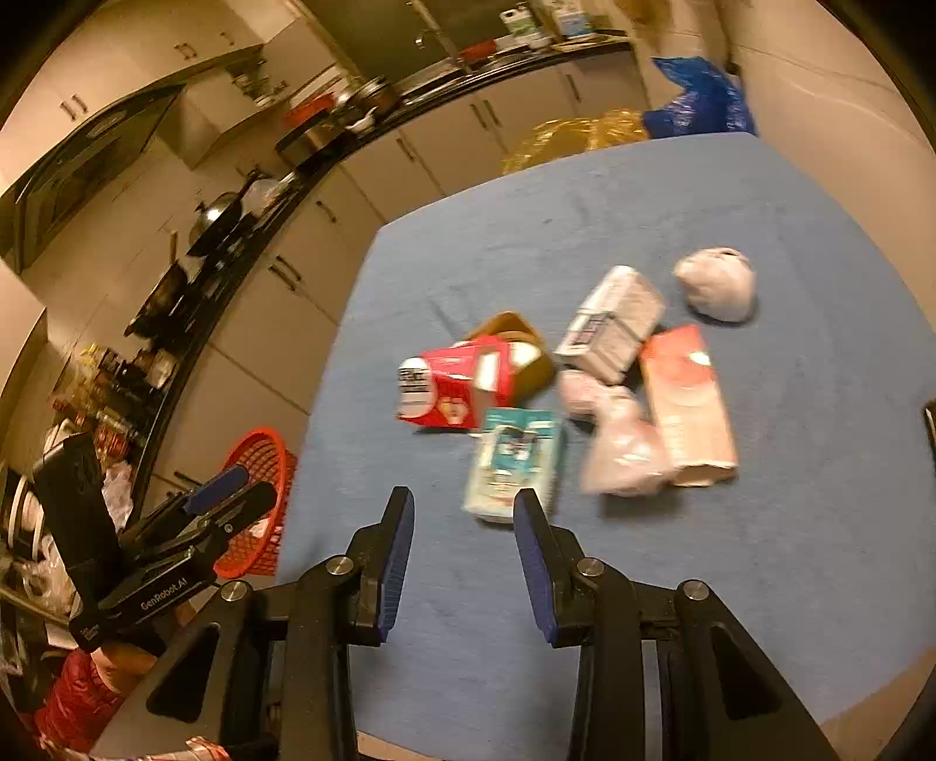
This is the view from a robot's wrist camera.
Prompt: Quick one: is the red basket located at [265, 456] closer to the lens than the grey wad, or farther?
Response: Farther

Prompt: From the white carton located at [611, 323], which vertical direction in the image leads to the teal packet? Say up or down.
Response: Down

Prompt: With the wrist camera held in place, toward which side should the white carton located at [611, 323] be moved to centre it horizontally in the image?
Response: Left

Prompt: Which direction, right or left, gets the white carton located at [611, 323] over to the red basket located at [265, 456]?
Response: Left

Prompt: If someone slid the teal packet over to the grey wad, would it travel up or down in the frame?
Response: Up

Prompt: Seen from the wrist camera, is moving the white carton located at [611, 323] toward the red carton located at [453, 381] a move to the right or to the left?
Response: Left

Prompt: Does the red carton located at [453, 381] span more than 0.1 metres in width?
Response: No

Prompt: To reach where the orange box located at [687, 403] sits, must the red basket located at [265, 456] move closer to the camera or farther from the camera?
Response: Closer

